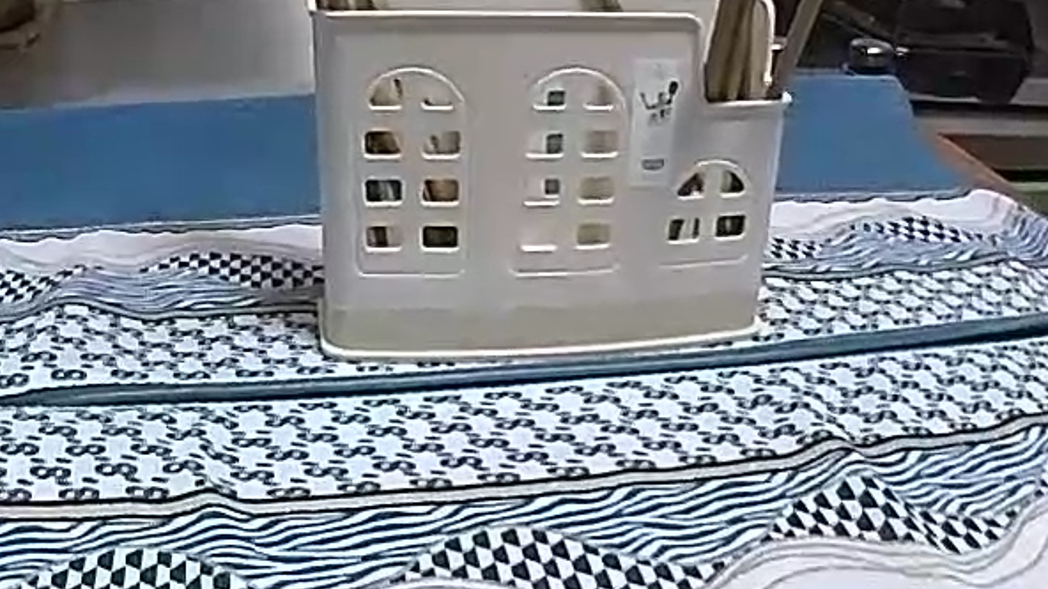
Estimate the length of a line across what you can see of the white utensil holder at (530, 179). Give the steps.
True span ≈ 18.8 cm
Edge pixels: (320, 174), (777, 163)
Span in the image = √((777 − 320)² + (174 − 163)²) = 457 px
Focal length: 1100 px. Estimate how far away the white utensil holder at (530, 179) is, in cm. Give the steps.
Distance from the camera = focal length × true span / span in the image = 1100 × 18.8 / 457 = 45.3 cm
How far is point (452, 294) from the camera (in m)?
0.441
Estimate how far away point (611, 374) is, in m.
0.449
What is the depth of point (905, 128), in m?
0.699
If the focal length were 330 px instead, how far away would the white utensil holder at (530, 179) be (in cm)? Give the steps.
Distance from the camera = focal length × true span / span in the image = 330 × 18.8 / 457 = 13.6 cm
